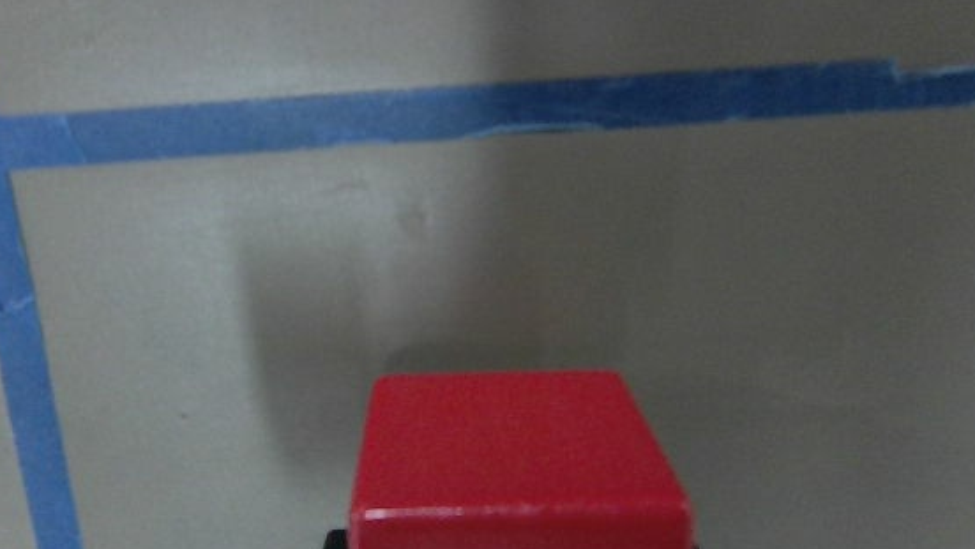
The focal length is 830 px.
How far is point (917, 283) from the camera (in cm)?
17.1
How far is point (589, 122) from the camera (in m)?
0.16
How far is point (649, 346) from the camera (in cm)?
17.4
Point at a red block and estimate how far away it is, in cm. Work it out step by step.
Location: (520, 518)
Edges: (350, 535), (689, 535)
Apparent size = 689 − 350 = 339 px
Actual size ≈ 4.9 cm
Distance = focal length × actual size ÷ apparent size = 830 × 4.9 ÷ 339 = 12.0 cm
